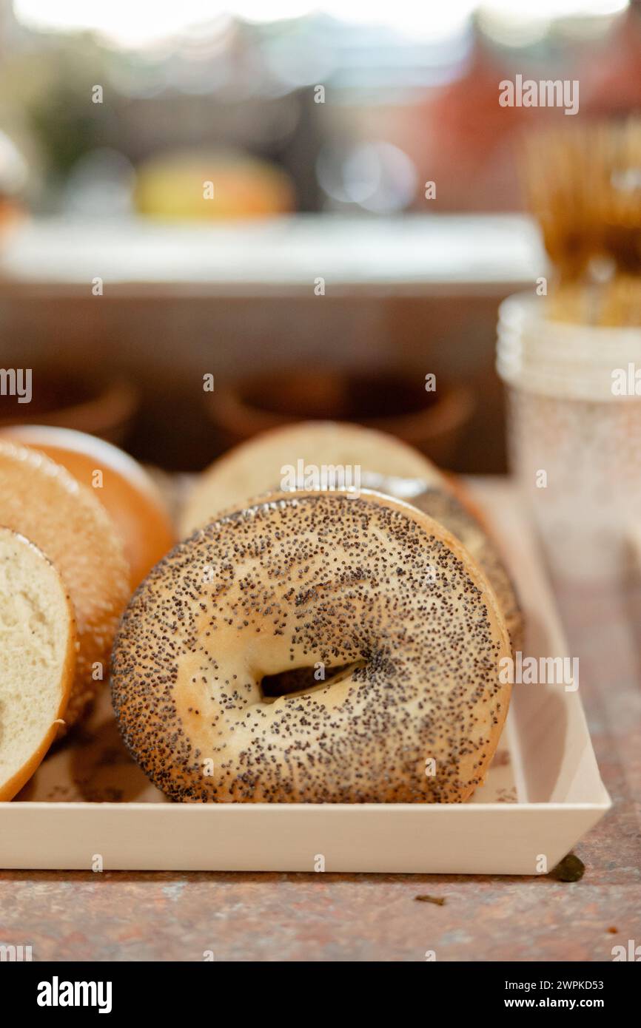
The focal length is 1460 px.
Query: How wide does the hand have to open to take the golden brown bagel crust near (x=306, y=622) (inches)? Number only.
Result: 4.5
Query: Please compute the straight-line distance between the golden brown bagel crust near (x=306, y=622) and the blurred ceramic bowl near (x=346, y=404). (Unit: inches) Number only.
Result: 11.0
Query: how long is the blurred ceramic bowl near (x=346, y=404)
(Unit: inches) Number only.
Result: 4.9
